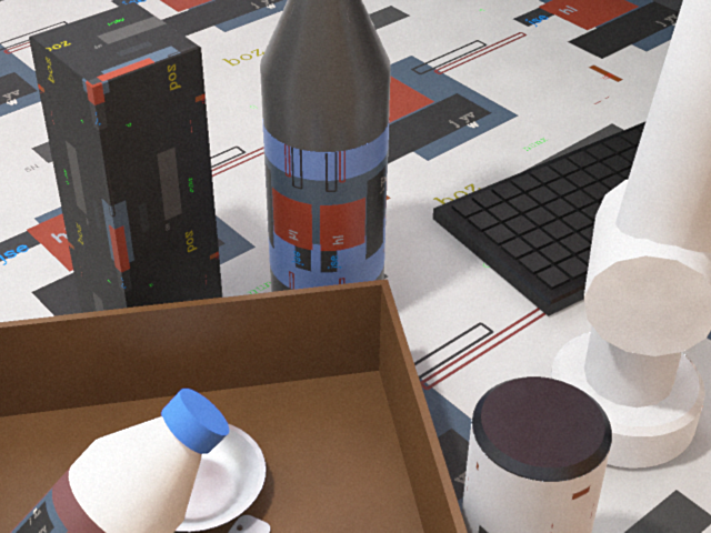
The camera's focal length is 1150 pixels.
The spot at column 379, row 282 or the bottle at column 133, row 475: which one is nearer the camera? Answer in JSON.
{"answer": "bottle at column 133, row 475"}
What depth would a depth sensor at the camera report for the spot at column 314, row 503? (in centimeters) No need to be exact. Answer in JSON.
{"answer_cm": 65}
Check whether the distance from the camera to the box at column 130, row 158 is below 41 cm. Answer in JSON.
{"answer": false}
What depth does the camera see the spot at column 71, row 58 at? (in centimeters) No need to be exact. Answer in JSON.
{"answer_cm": 62}
In this picture, how far from the camera is the spot at column 402, row 440? (in centimeters) No need to be exact. Answer in JSON.
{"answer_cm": 67}
